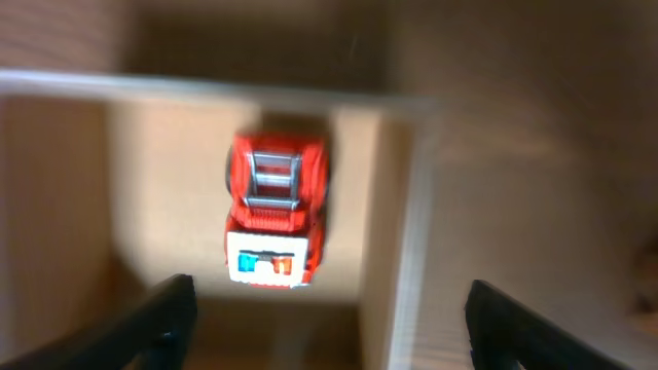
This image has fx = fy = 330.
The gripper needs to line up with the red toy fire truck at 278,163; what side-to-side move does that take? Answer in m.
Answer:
left 0.025
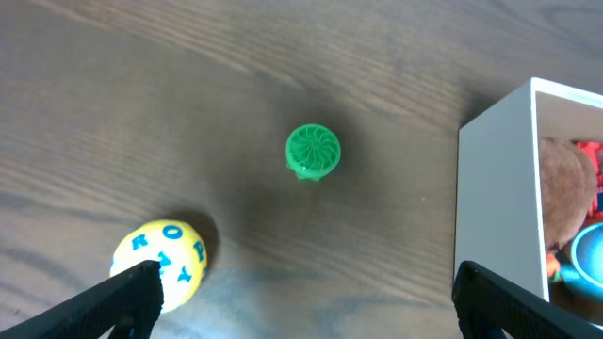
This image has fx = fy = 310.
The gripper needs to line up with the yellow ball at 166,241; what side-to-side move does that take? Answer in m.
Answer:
left 0.095
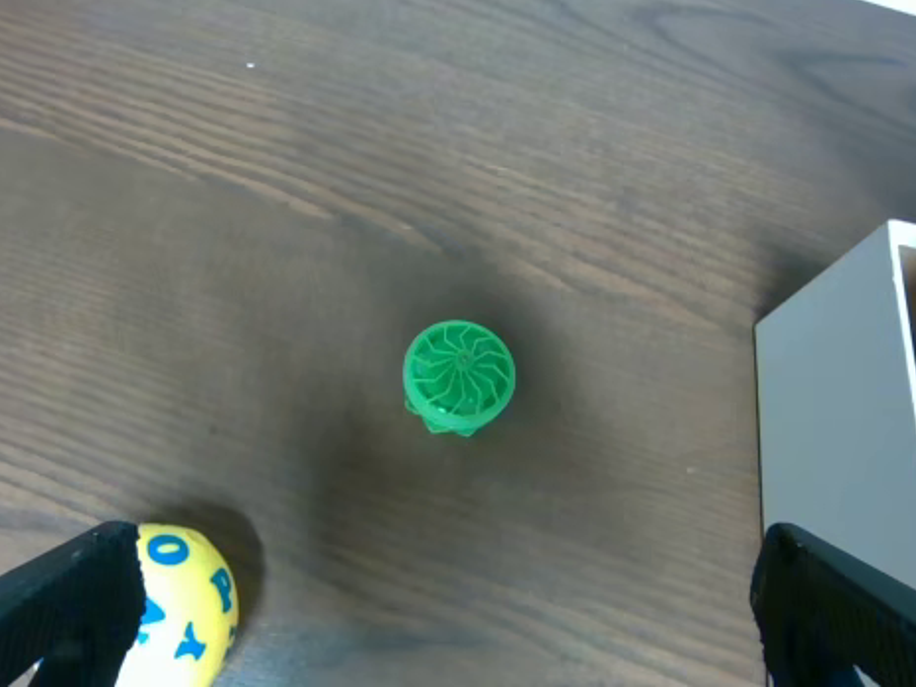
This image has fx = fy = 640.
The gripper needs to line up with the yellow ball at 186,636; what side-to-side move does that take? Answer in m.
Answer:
left 0.081
